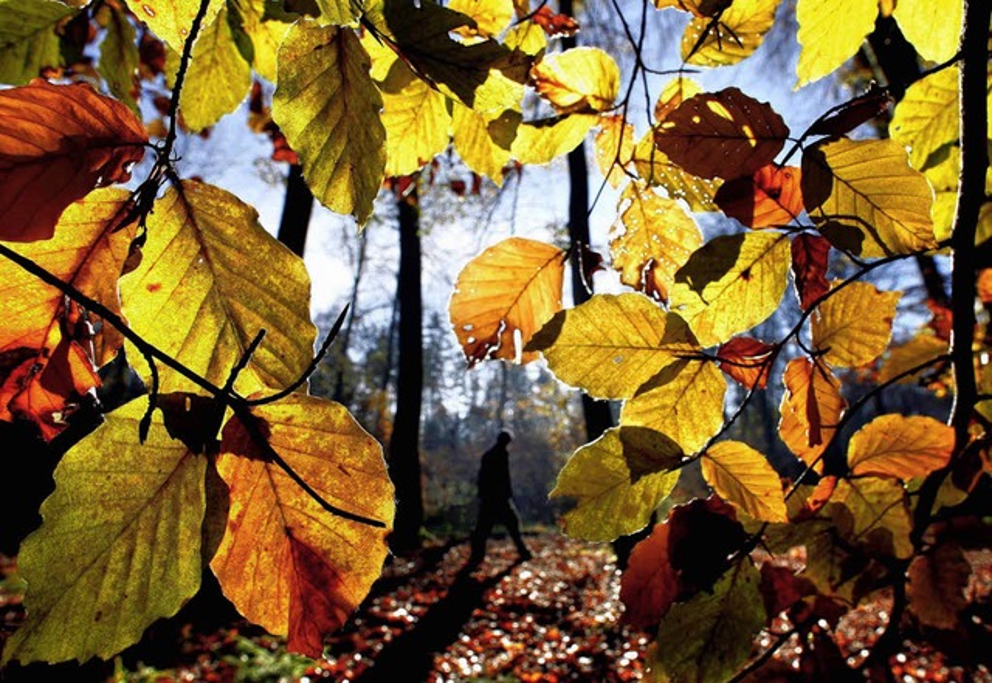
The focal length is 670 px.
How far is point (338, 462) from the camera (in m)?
0.19
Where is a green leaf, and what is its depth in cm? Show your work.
Pixel: (219, 291)
Endpoints: (157, 202), (284, 386)
Apparent size = sqrt((284 - 157)^2 + (386 - 202)^2) = 224 px
Physical size ≈ 6.8 cm
Distance = focal length * physical size / apparent size = 670 * 6.8 / 224 = 20.3 cm
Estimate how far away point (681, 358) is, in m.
0.26
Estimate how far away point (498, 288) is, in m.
0.30
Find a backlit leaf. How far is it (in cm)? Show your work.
Pixel: (295, 527)
Endpoints: (298, 651), (304, 397)
Apparent size = sqrt((304 - 298)^2 + (651 - 397)^2) = 254 px
Physical size ≈ 7.2 cm
Distance = focal length * physical size / apparent size = 670 * 7.2 / 254 = 19.0 cm
